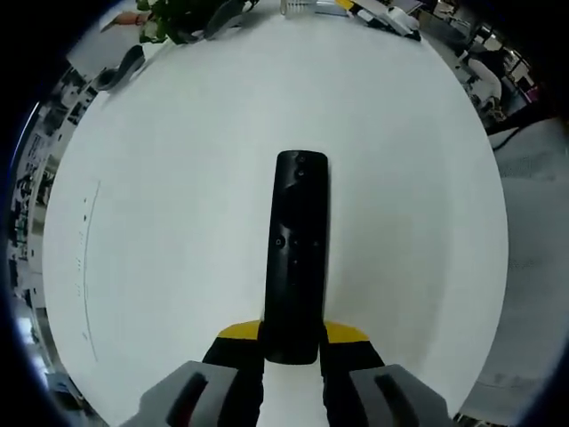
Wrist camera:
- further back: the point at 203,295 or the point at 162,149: The point at 162,149.
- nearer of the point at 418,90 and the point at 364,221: The point at 364,221.
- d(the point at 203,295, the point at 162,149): 157 millimeters.
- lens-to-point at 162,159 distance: 151 millimeters.
